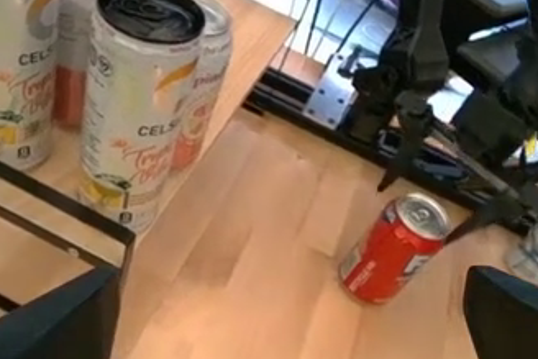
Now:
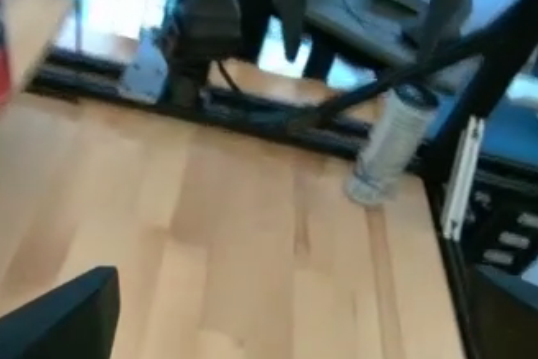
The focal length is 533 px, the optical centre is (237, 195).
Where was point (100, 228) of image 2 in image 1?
[270, 241]
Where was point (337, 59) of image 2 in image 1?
hidden
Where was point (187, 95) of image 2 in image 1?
[368, 130]
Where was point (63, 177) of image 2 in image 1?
[242, 184]
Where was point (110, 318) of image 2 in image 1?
on the gripper
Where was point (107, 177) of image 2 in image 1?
[281, 193]
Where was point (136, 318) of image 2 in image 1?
[293, 336]
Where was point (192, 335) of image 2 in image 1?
out of view
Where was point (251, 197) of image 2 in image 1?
hidden
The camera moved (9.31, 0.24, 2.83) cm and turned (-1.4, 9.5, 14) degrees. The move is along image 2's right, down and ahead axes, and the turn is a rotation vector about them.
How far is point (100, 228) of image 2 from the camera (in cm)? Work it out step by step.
Same point in image 1: (270, 241)
Lens distortion: small
Corrected for the turn = (270, 241) rotated by (1.4, -9.5, -14) degrees = (191, 230)
Parallax in x = 191 - 100 = 91 px
Pixels from centre = 191 - 237 = -46 px
Depth = (focal length × move right - pixels from centre × move ahead) / parallax = (533 × 9.31 - (-46) × 2.83) / 91 = (4962.23 - (-130.18)) / 91 = 5092.41 / 91 = 56.0 cm
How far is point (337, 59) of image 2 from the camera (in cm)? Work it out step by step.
Same point in image 1: hidden, so can't triangulate
Depth ≈ 96.3 cm
